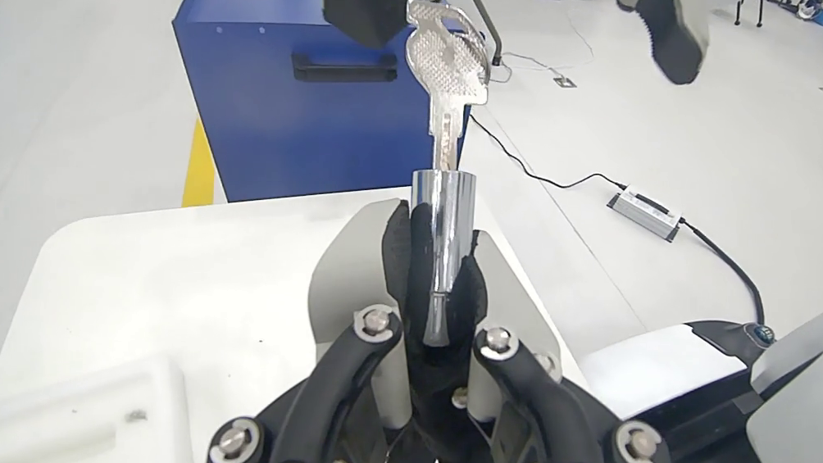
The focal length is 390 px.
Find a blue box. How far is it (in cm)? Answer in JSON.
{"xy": [301, 108], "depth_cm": 56.5}
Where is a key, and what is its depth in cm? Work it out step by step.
Location: (450, 63)
Edge pixels: (423, 86), (489, 70)
Apparent size = √((489 − 423)² + (86 − 70)²) = 68 px
Actual size ≈ 2.1 cm
Distance from the camera = focal length × actual size ÷ apparent size = 390 × 2.1 ÷ 68 = 12.0 cm
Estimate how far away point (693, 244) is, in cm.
162.6
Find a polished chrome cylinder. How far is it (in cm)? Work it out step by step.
Location: (450, 192)
Edge pixels: (443, 170), (443, 346)
Apparent size = 346 − 170 = 176 px
Actual size ≈ 4.8 cm
Distance from the camera = focal length × actual size ÷ apparent size = 390 × 4.8 ÷ 176 = 10.6 cm
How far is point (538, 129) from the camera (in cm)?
212.7
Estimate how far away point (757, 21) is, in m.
4.339
